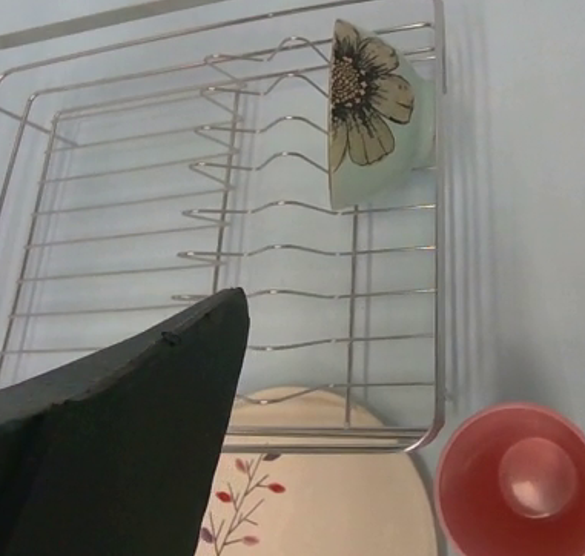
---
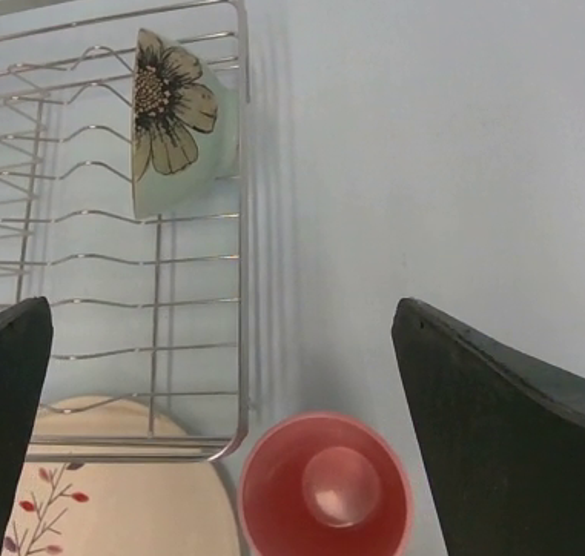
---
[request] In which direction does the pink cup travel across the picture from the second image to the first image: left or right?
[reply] Right
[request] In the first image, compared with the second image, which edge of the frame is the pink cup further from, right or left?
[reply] Left
